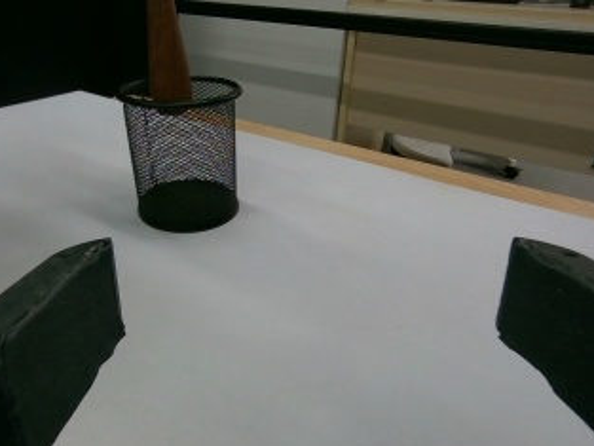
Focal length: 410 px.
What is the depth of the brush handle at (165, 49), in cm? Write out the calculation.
Physical size ≈ 2.3 cm
Edge pixels: (149, 50), (183, 49)
Size in pixels = sqrt((183 - 149)^2 + (50 - 49)^2) = 34 px
Depth = focal length * physical size / size in pixels = 410 * 2.3 / 34 = 27.7 cm
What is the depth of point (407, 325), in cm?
24.1
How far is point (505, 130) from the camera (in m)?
1.276
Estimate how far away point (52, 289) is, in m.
0.068
